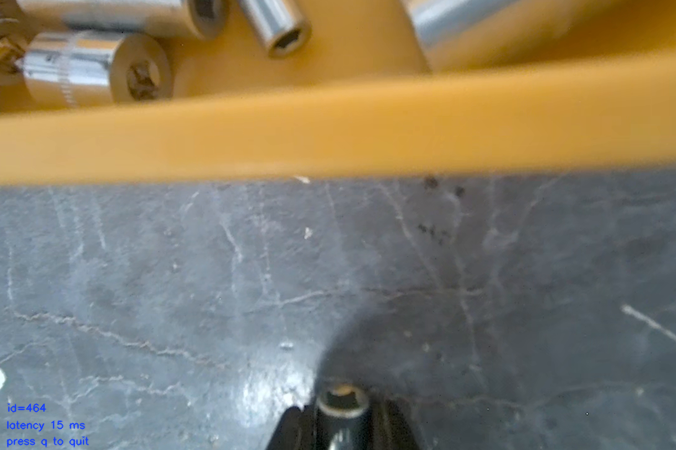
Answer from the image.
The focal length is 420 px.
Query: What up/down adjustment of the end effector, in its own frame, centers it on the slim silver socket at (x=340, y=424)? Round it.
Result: It's 1 centimetre up.
